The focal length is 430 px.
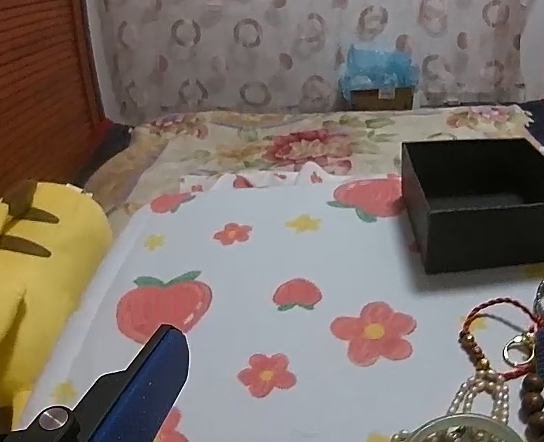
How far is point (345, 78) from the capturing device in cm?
206.6

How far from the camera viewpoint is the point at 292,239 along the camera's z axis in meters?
0.377

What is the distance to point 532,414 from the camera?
0.186m

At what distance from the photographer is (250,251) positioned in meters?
0.371

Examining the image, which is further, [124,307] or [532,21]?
[532,21]

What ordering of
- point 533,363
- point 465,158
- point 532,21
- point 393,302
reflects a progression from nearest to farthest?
point 533,363 → point 393,302 → point 465,158 → point 532,21

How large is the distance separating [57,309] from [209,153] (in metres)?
0.826

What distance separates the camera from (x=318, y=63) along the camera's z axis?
208.3 cm

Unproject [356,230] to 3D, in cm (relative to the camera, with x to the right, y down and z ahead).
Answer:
(7.4, 0.9, 37.4)

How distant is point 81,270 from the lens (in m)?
0.627

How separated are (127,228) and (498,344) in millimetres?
361

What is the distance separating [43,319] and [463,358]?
0.518 m

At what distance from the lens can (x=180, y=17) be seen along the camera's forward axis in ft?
6.561

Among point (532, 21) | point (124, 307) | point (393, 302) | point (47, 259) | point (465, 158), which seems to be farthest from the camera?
point (532, 21)

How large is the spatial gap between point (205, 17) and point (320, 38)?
60.1cm

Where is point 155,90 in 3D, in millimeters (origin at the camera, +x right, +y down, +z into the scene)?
(-654, -687, 2212)

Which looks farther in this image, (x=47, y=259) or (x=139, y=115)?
(x=139, y=115)

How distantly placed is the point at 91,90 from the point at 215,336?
3.927 feet

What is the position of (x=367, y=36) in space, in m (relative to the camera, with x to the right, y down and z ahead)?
(0.454, -0.931, 1.996)

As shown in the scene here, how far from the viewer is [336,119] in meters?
1.411

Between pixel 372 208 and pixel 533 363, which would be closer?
pixel 533 363

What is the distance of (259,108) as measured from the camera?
7.293 feet

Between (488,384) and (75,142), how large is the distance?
1226 mm
